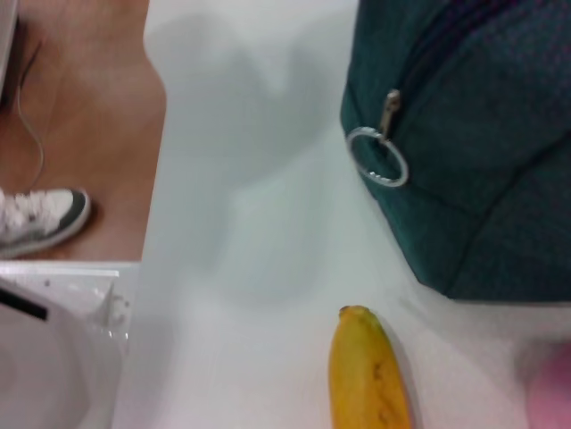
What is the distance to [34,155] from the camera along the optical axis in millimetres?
1142

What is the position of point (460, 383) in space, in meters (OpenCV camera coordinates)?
(0.087, 0.086, 0.279)

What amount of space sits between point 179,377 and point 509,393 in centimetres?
17.6

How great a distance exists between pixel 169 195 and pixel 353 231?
4.78 inches

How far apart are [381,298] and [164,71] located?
0.218m

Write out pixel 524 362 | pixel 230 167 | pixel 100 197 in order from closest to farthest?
pixel 524 362
pixel 230 167
pixel 100 197

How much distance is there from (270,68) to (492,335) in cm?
21.4

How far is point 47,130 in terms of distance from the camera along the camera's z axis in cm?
115.8

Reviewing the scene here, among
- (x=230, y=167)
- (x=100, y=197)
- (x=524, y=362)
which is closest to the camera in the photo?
(x=524, y=362)

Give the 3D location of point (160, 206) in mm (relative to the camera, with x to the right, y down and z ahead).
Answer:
(-84, -6, 346)

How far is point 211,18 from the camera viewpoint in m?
0.384

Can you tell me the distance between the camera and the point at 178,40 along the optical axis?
384 millimetres

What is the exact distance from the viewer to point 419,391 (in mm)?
281

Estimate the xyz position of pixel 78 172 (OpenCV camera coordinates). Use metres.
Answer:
(-0.437, -0.091, 1.114)

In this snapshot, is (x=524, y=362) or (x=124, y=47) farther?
(x=124, y=47)

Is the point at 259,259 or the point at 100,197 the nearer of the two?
the point at 259,259

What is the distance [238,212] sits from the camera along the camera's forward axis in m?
0.334

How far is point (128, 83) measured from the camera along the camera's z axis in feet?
3.873

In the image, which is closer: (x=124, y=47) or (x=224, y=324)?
(x=224, y=324)

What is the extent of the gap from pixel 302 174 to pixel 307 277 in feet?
0.213

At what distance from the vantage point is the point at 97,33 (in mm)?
1236

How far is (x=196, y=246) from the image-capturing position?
1.089ft

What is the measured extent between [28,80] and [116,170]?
32.0 centimetres
